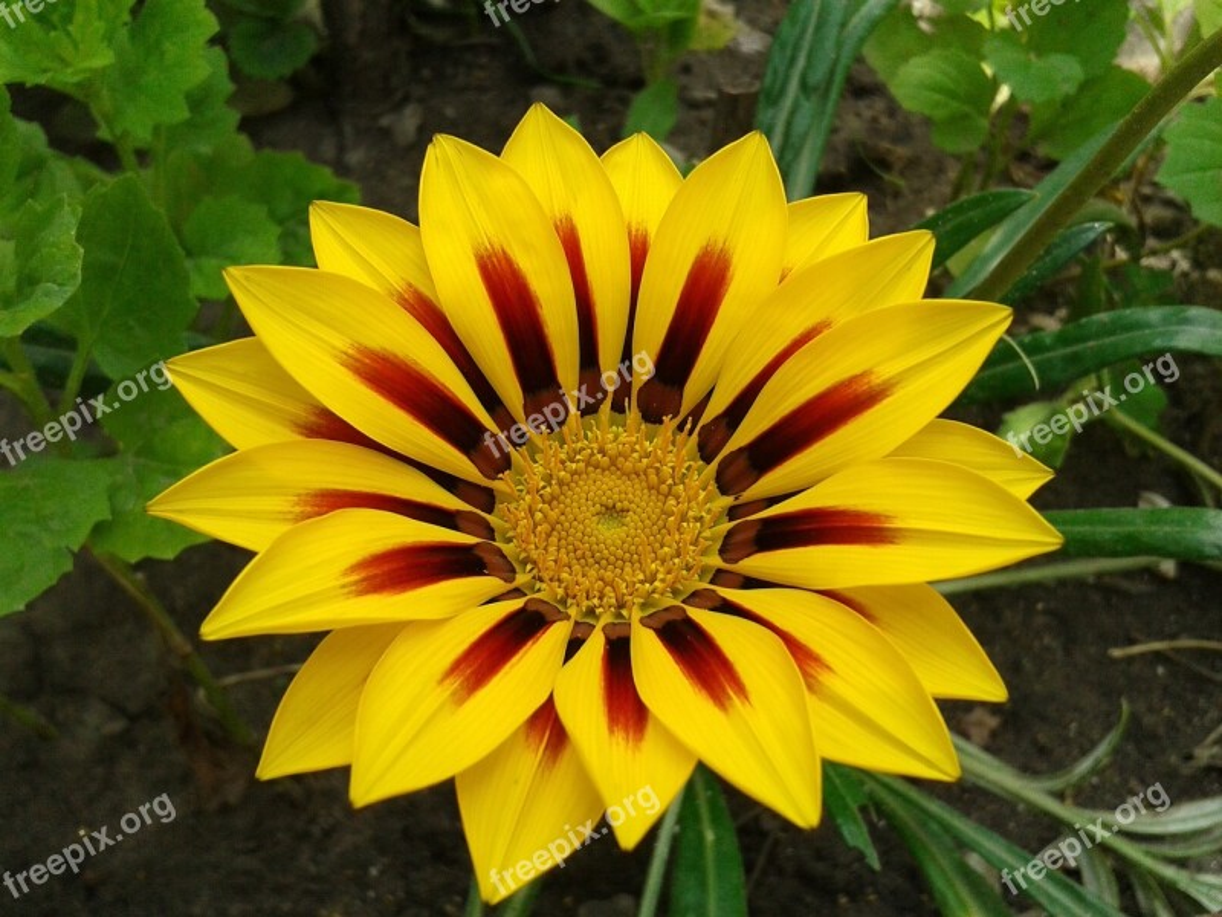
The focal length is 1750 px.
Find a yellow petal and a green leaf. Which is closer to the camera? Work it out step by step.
Yellow petal: pixel (307, 492), depth ≈ 15.5 cm
Green leaf: pixel (1097, 349), depth ≈ 19.7 cm
Compare the depths: 15.5 < 19.7
Answer: yellow petal
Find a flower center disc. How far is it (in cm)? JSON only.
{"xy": [611, 517], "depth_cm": 18.1}
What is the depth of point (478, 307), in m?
0.17
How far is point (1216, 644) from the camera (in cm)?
23.1
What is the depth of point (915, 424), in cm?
15.5
